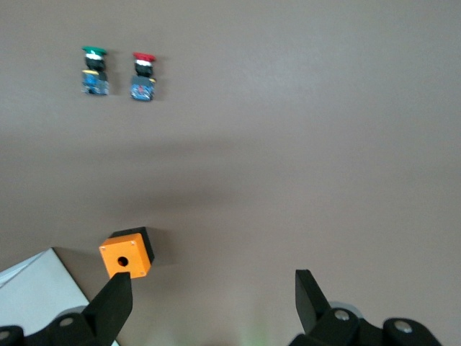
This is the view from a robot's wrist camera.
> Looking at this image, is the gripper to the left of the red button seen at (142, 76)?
No.
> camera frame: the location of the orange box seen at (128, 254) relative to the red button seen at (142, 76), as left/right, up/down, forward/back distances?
4.0 centimetres to the left / 32.4 centimetres down / 4.1 centimetres forward.
